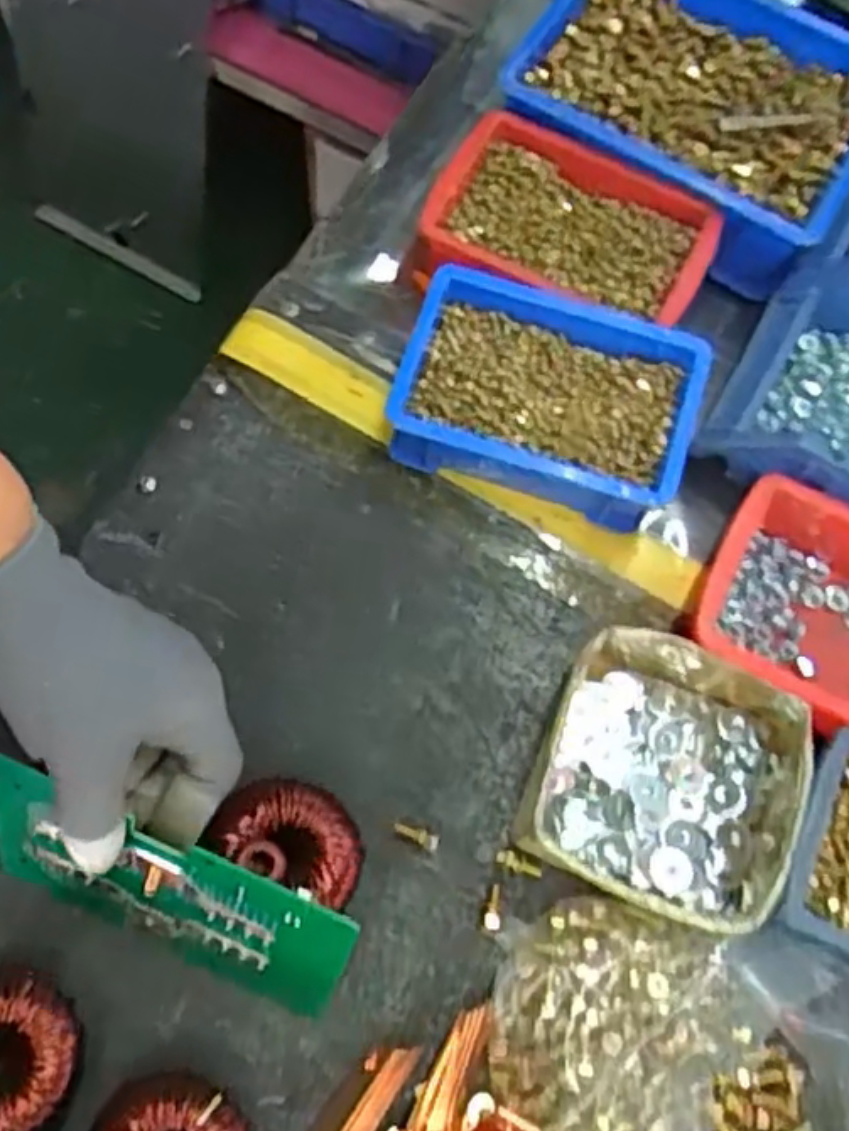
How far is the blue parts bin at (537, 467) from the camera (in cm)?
52.2
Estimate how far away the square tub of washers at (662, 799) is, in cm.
46.1
